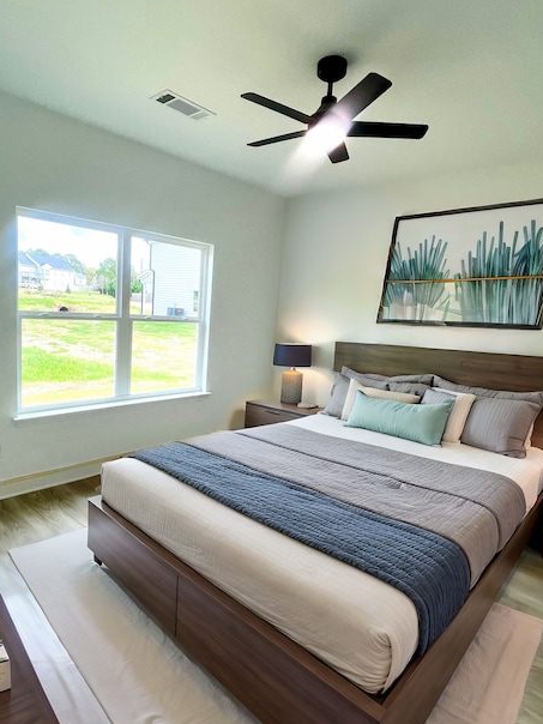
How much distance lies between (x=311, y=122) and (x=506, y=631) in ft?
8.74

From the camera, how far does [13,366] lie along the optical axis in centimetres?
295

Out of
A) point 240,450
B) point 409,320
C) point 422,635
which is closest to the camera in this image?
point 422,635

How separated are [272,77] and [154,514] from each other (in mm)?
2411

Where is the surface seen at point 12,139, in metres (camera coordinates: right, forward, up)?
(-1.75, 2.78, 1.50)

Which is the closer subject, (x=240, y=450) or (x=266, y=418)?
(x=240, y=450)

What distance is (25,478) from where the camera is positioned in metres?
3.08

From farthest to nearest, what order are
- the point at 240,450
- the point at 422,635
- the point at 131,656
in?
the point at 240,450 → the point at 131,656 → the point at 422,635

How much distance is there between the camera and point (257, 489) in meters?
2.04

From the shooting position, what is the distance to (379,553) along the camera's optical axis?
157 cm

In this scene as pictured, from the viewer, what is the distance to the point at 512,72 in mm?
2272

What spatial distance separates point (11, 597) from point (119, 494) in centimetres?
69

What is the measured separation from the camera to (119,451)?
3.68 metres

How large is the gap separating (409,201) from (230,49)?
7.48 feet

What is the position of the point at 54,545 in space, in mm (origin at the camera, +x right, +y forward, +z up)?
(-1306, 2456, -1102)

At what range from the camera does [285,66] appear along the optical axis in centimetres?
232

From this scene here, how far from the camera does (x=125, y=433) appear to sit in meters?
3.71

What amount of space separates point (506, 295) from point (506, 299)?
3 cm

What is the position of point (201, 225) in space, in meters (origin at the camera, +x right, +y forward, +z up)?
(-0.67, 4.03, 1.29)

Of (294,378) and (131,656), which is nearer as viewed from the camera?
(131,656)

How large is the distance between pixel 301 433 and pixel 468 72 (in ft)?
7.63

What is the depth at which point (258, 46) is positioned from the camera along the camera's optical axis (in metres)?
2.15
